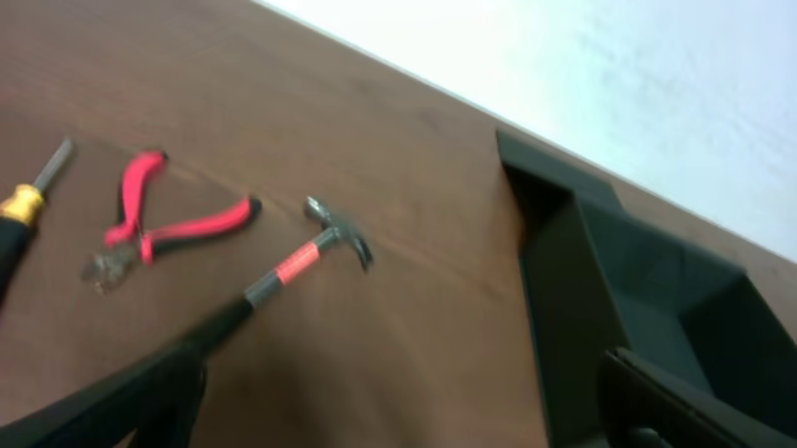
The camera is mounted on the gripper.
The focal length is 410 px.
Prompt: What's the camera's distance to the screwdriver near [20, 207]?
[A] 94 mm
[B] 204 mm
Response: B

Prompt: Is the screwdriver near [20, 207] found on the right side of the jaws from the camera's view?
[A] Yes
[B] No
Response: B

